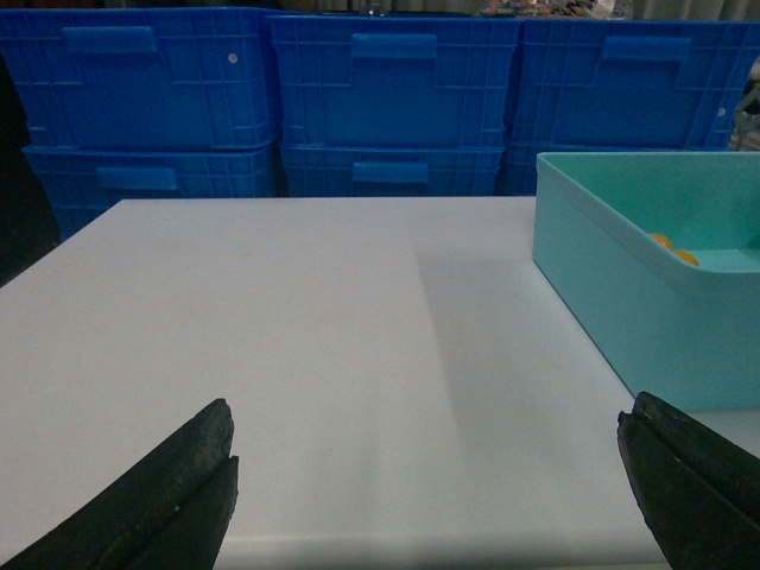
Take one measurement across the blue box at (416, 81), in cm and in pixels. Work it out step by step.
Real size ≈ 28.6 cm
Endpoints: (281, 80), (507, 83)
Size in the image = √((507 - 281)² + (83 - 80)²) = 226 px
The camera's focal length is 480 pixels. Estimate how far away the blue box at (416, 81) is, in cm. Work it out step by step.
Distance = focal length × real size / size in the image = 480 × 28.6 / 226 = 60.7 cm
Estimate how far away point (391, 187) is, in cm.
66.3
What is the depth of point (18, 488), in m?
0.25
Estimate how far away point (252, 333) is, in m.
0.37
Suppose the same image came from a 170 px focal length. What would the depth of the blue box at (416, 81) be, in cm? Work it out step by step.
Distance = focal length × real size / size in the image = 170 × 28.6 / 226 = 21.5 cm
